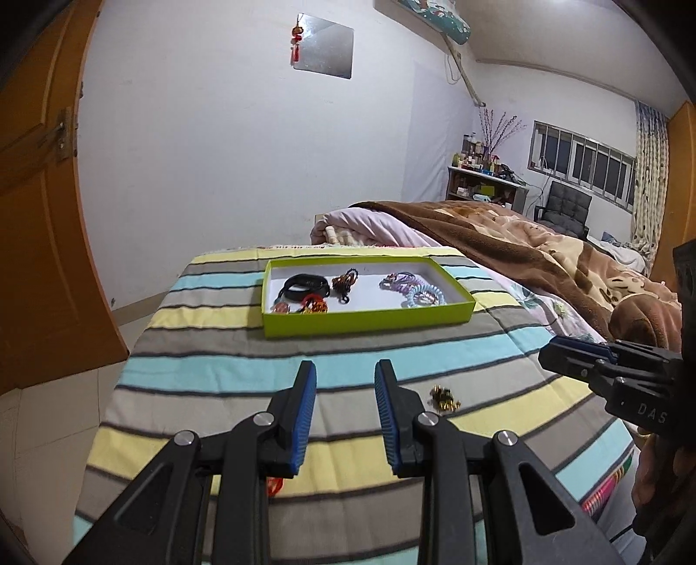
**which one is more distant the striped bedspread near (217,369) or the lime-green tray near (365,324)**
lime-green tray

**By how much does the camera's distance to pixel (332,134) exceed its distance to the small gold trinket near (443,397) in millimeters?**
1108

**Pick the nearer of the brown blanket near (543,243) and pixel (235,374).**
pixel (235,374)

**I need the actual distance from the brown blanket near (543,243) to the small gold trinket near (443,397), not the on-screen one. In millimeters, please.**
1061

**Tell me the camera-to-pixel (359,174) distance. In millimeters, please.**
1598

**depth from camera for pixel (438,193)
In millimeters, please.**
2256

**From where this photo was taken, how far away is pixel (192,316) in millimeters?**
315

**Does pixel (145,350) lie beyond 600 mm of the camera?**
No

